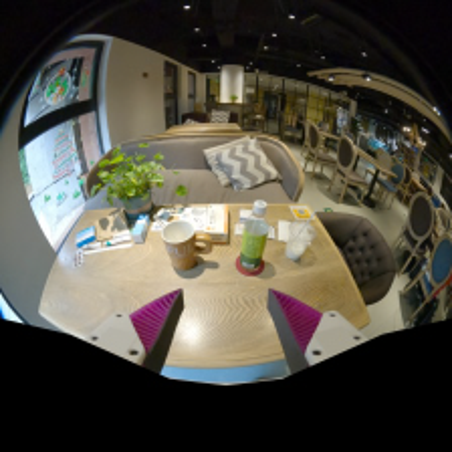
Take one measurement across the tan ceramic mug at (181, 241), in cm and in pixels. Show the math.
Actual size ~ 11.2 cm
Edge pixels: (167, 225), (194, 255)
Size in pixels = sqrt((194 - 167)**2 + (255 - 225)**2) = 40 px
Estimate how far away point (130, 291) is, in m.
0.424
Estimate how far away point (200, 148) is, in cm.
146.1
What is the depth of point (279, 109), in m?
5.066
